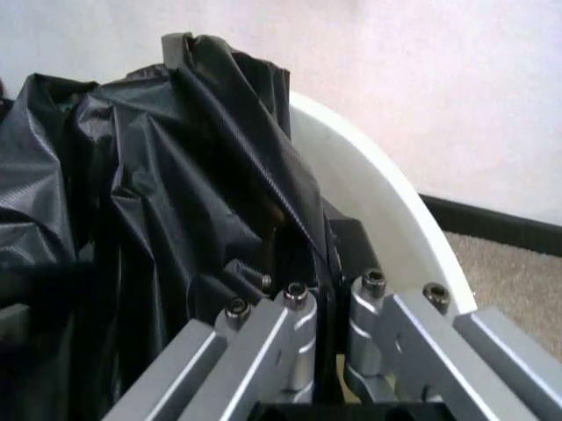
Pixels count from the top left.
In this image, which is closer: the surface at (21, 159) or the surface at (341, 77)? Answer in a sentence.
It's the surface at (21, 159).
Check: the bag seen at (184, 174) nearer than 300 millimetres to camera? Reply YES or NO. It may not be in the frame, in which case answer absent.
YES
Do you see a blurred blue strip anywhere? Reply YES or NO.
NO
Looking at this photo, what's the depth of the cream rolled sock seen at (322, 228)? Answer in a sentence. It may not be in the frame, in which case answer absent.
absent
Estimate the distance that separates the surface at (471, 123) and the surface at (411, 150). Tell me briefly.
Best guess: 81 millimetres.
